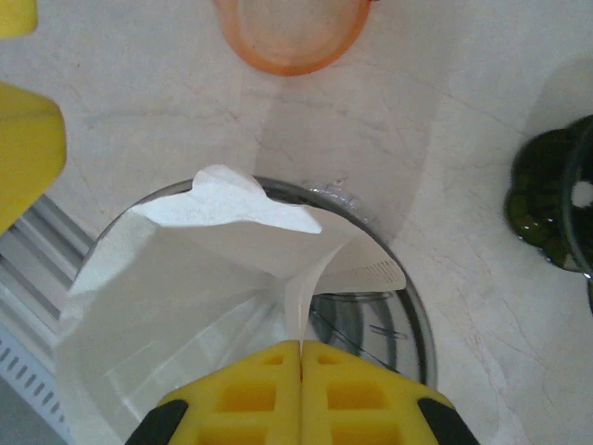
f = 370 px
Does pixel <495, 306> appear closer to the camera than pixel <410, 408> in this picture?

Nope.

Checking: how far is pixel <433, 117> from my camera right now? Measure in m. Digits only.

0.243

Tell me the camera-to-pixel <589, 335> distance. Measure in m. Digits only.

0.240

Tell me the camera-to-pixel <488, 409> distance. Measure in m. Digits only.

0.257

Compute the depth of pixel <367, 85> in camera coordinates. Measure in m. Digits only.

0.248

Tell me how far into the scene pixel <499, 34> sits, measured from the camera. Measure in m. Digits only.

0.230

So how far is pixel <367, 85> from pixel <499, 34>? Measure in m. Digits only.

0.087

